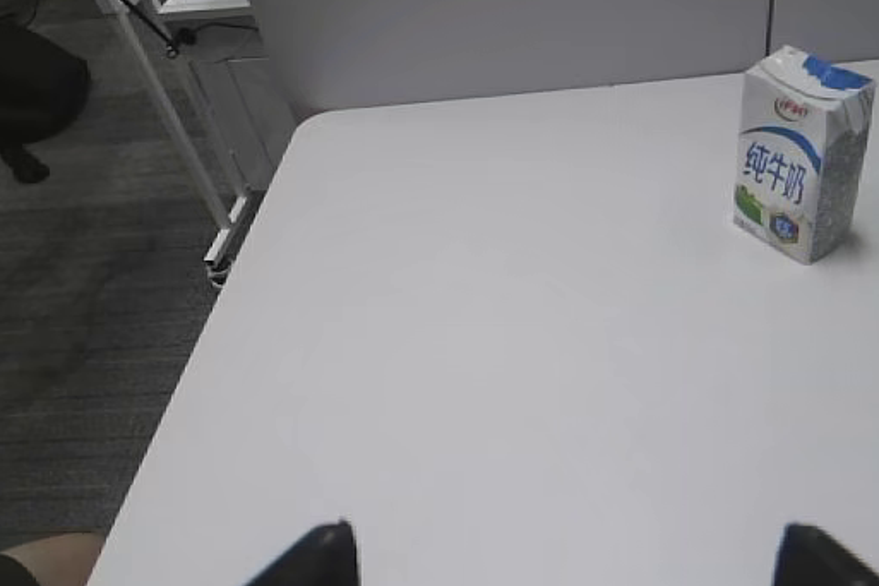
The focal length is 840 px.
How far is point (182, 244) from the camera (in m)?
1.672
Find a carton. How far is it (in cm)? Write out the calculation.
Position in the image: (804, 105)
Opposite edges: (785, 253), (813, 56)
Size in the image = √((813 - 785)² + (253 - 56)²) = 199 px
Actual size ≈ 11.0 cm
Depth = focal length × actual size / size in the image = 840 × 11.0 / 199 = 46.4 cm
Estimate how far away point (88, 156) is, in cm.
195.0
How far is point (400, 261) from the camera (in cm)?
53.9
